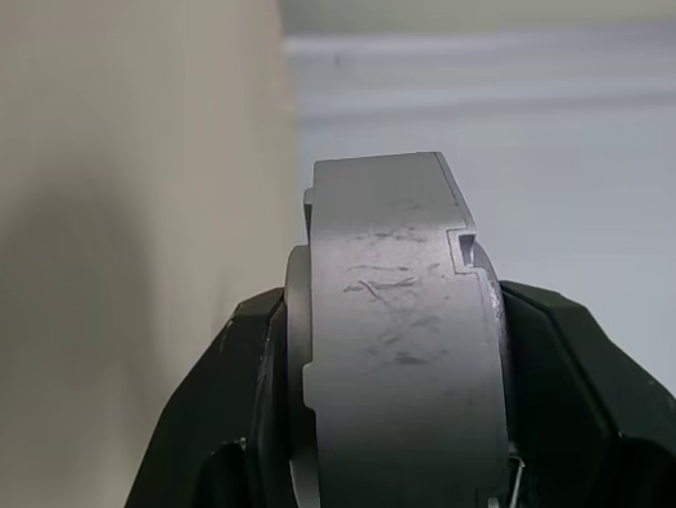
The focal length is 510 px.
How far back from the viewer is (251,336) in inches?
3.05

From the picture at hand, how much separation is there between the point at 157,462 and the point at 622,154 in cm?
99.1

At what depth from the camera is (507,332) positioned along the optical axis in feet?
0.27

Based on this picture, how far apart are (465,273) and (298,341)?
0.097 feet

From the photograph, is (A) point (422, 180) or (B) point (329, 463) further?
(A) point (422, 180)

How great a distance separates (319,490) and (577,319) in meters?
0.05

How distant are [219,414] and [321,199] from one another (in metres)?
0.05

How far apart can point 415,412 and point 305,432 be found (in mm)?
19

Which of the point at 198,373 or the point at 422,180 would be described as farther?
the point at 422,180

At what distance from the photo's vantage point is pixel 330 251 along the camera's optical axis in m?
0.09

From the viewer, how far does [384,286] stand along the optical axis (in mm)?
81

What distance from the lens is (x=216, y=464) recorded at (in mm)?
61

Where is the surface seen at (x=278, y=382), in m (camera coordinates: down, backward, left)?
(0.019, -0.077, 0.009)

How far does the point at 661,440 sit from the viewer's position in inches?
2.39

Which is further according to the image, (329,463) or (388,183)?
(388,183)

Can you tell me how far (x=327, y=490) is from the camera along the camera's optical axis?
73 millimetres

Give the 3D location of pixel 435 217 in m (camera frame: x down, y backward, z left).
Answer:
(-0.006, -0.090, -0.017)

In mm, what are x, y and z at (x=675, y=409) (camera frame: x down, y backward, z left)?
(20, -64, -43)

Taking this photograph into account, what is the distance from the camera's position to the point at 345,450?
0.235 ft

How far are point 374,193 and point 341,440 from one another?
0.05 meters

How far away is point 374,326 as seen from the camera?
0.08m
